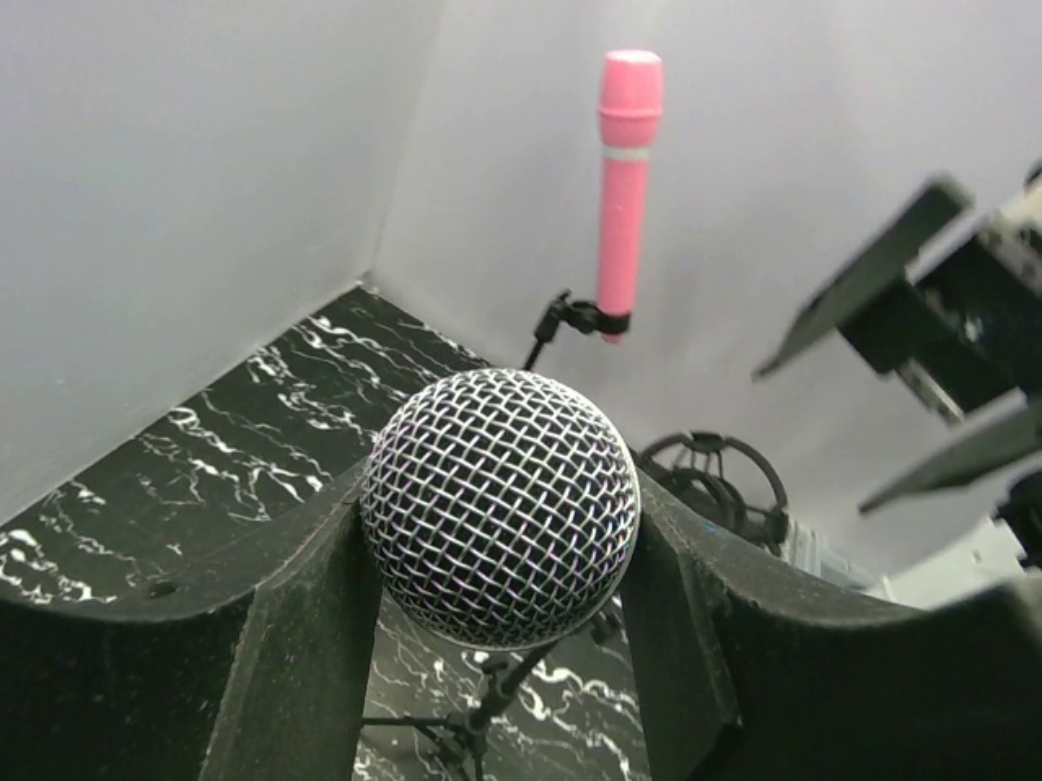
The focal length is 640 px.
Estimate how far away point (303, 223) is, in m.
0.797
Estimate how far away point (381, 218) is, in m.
0.985
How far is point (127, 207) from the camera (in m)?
0.534
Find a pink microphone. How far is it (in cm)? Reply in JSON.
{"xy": [630, 85], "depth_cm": 45.0}
